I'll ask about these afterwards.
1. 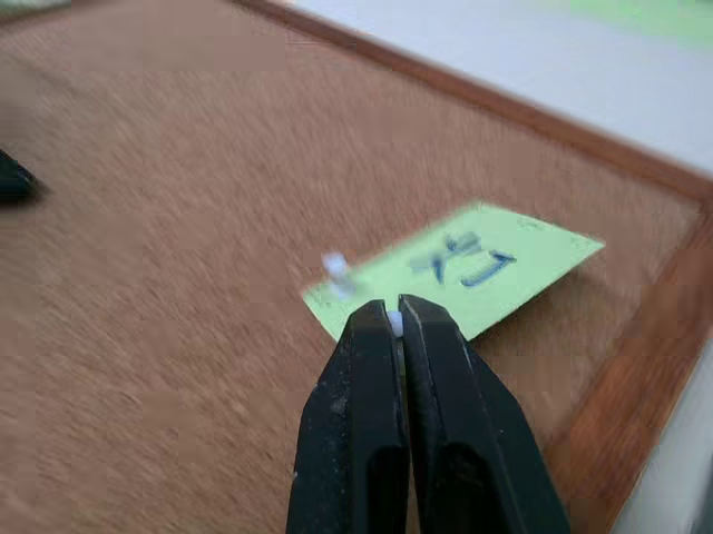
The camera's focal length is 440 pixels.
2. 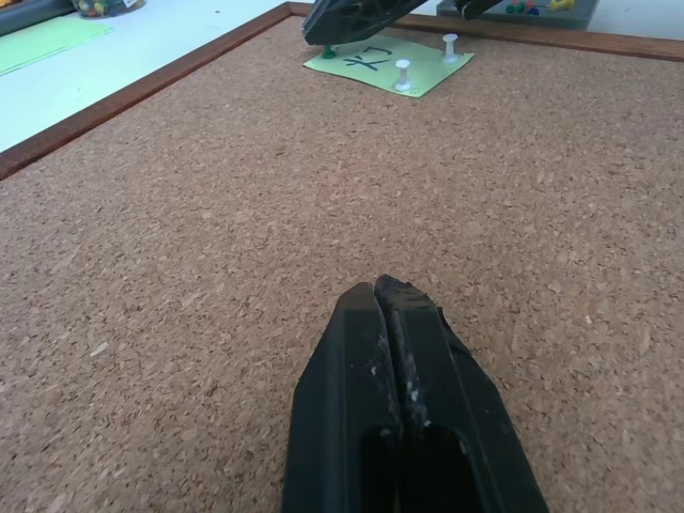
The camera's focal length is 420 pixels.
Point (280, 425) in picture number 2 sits 9.2 centimeters from the camera.
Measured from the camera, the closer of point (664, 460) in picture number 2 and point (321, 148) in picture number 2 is point (664, 460) in picture number 2.
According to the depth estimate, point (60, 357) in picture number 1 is 12.1 centimeters from the camera.
